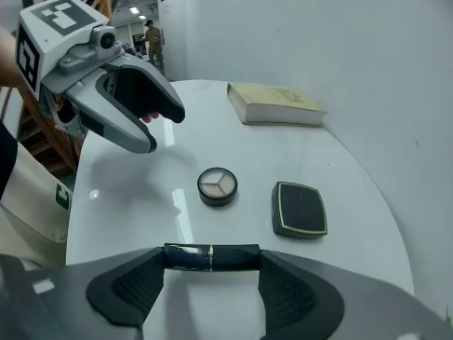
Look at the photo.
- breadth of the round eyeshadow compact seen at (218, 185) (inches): 1.8
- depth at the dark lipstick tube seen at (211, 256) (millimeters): 97
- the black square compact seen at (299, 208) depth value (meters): 0.152
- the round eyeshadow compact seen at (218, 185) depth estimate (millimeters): 168
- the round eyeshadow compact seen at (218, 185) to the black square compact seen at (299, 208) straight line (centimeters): 10.3
